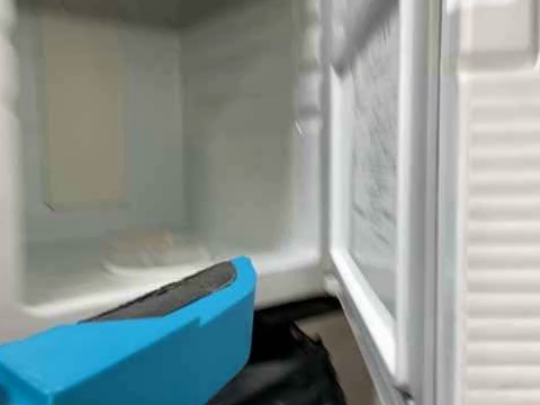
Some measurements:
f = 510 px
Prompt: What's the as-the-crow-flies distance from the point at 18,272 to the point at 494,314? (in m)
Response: That's roughly 0.278 m.

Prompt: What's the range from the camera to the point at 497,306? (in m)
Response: Its depth is about 0.172 m.

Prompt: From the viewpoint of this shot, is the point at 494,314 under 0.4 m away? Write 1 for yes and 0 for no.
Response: 1

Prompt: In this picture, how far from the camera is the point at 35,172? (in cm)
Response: Somewhere near 57.8 cm.

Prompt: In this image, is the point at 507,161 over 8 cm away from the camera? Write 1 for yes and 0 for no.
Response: 1

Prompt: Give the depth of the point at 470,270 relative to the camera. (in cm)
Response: Maybe 17.2 cm.

